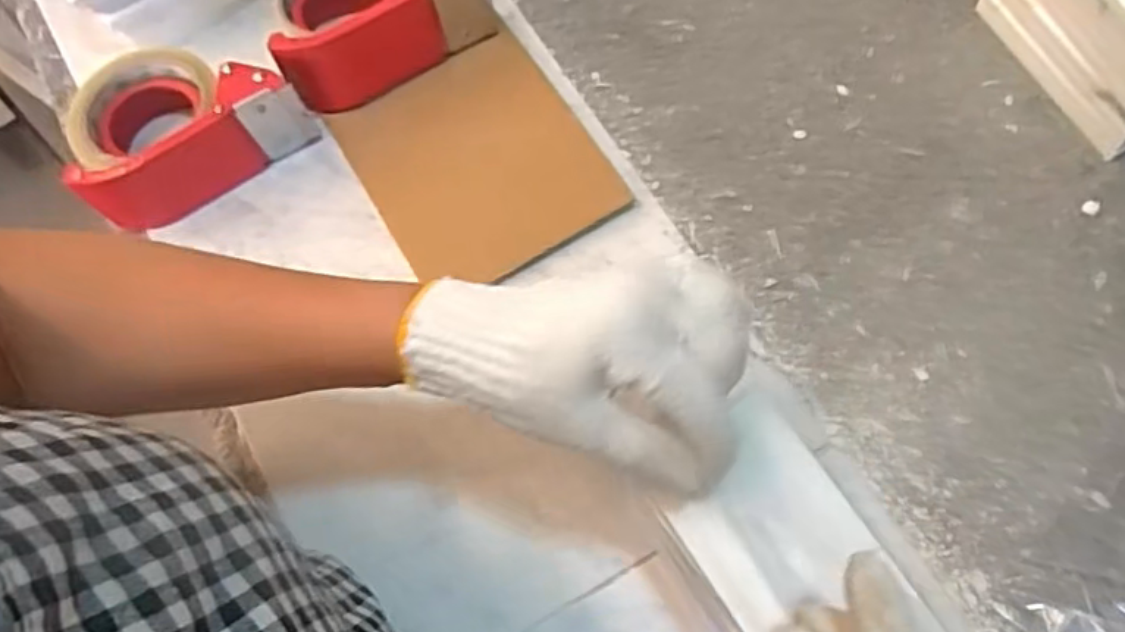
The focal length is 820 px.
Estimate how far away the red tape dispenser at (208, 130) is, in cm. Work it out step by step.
Edges: (66, 135), (321, 135)
True size ≈ 16.9 cm
Apparent size = 321 - 66 = 255 px
Distance = focal length * true size / apparent size = 820 * 16.9 / 255 = 54.3 cm
